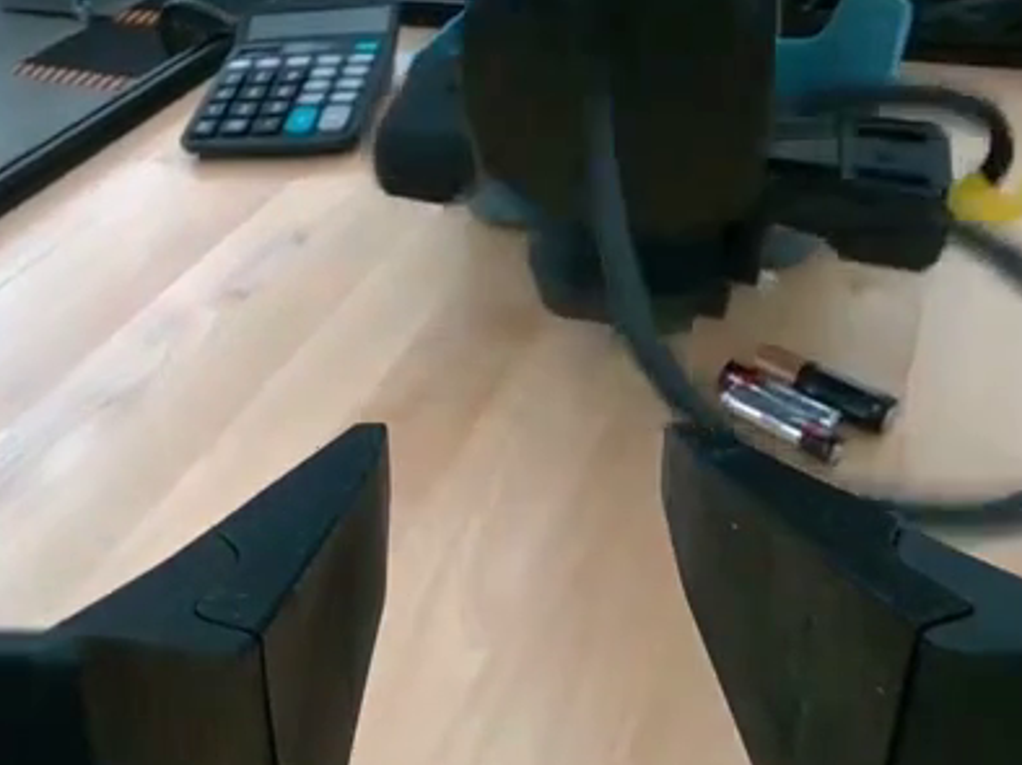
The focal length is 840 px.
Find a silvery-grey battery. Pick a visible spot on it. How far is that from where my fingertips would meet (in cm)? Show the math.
Where the fingertips would meet: at (528, 468), depth: about 11.0 cm
Silvery-grey battery: at (750, 405), depth: about 30.1 cm
Forward = object depth - fingertip depth = 30.1 - 11.0 = 19.1 cm
Right of the fingertips: about 9.8 cm
Down from the fingertips: about 1.1 cm
Straight-line distance = sqrt(forward^2 + right^2 + down^2) = sqrt(19.1^2 + 9.8^2 + 1.1^2) = 21.5 cm
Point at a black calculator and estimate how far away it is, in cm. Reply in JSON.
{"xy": [302, 79], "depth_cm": 53.9}
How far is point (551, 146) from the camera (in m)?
0.168
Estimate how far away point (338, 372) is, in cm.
35.6
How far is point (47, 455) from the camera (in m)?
0.340
